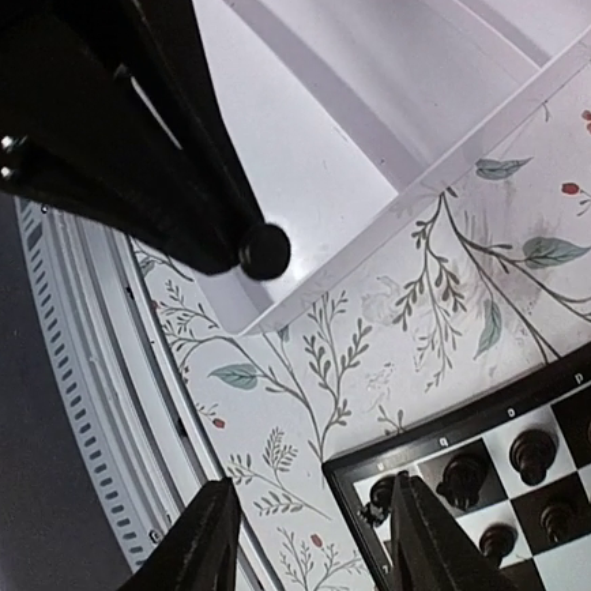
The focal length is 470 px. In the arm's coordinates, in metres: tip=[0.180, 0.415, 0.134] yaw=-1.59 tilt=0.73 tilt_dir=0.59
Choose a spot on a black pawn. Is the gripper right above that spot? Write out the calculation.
Black pawn: pixel (531, 451)
Spot straight below the gripper: (433, 404)
Offset right in the image ~ 0.045 m
Offset up in the image ~ -0.015 m
Image right, in the arm's axes = (cos(yaw), sin(yaw)) = (cos(-1.59), sin(-1.59)) = (-0.019, -1.000)
Image up, in the arm's axes = (-sin(yaw), cos(yaw)) = (1.000, -0.019)
Move = offset right * image right + offset up * image up = 0.045 * (-0.019, -1.000) + (-0.015) * (1.000, -0.019) = (-0.016, -0.045) m
New position = tip + move = (0.180, 0.415) + (-0.016, -0.045) = (0.164, 0.370) m
Length of the move = sqrt((-0.016)**2 + (-0.045)**2) = 0.048 m
Lined up (within 0.02 m)? 0.048 >= 0.02, so no
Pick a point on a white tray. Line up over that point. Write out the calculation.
White tray: pixel (377, 60)
Spot straight below the gripper: (433, 404)
Offset right in the image ~ -0.016 m
Offset up in the image ~ 0.176 m
Image right, in the arm's axes = (cos(yaw), sin(yaw)) = (cos(-1.59), sin(-1.59)) = (-0.019, -1.000)
Image up, in the arm's axes = (-sin(yaw), cos(yaw)) = (1.000, -0.019)
Move = offset right * image right + offset up * image up = -0.016 * (-0.019, -1.000) + 0.176 * (1.000, -0.019) = (0.176, 0.013) m
New position = tip + move = (0.180, 0.415) + (0.176, 0.013) = (0.356, 0.428) m
Length of the move = sqrt(0.176**2 + 0.013**2) = 0.176 m
Lined up already (within 0.02 m)? 0.176 >= 0.02, so no
